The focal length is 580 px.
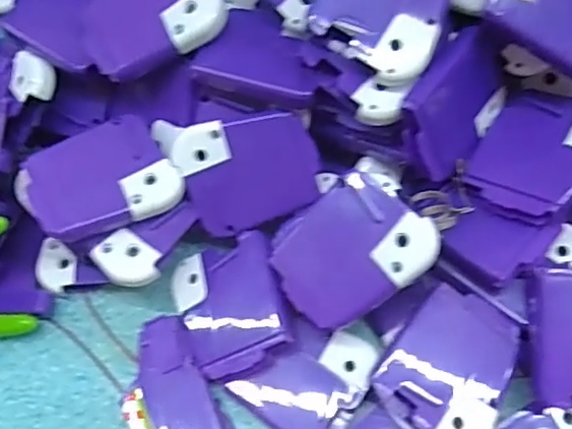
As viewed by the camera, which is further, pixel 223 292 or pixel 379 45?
pixel 223 292

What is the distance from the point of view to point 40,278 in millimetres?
288

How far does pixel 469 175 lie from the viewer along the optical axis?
25.3cm

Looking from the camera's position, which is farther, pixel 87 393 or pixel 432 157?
pixel 87 393

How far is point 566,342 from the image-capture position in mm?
233

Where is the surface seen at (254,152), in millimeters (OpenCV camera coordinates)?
(-14, -28, 266)

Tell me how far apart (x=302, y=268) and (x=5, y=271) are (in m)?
0.149

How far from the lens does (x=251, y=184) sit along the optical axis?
27.0cm

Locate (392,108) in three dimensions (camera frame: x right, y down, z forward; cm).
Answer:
(4.4, -4.3, 23.7)

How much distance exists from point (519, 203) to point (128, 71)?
18.1 cm

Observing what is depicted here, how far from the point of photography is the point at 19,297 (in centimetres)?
28.9

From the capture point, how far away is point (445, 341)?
24.7cm

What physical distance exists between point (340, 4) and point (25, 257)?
0.629ft

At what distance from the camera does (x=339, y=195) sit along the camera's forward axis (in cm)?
24.9

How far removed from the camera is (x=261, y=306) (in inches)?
10.16

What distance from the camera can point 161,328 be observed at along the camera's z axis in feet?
0.902

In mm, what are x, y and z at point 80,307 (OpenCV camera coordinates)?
(-100, 45, 290)

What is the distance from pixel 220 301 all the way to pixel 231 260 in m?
0.019

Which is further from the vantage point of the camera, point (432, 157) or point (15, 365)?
point (15, 365)

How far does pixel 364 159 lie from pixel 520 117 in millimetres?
73
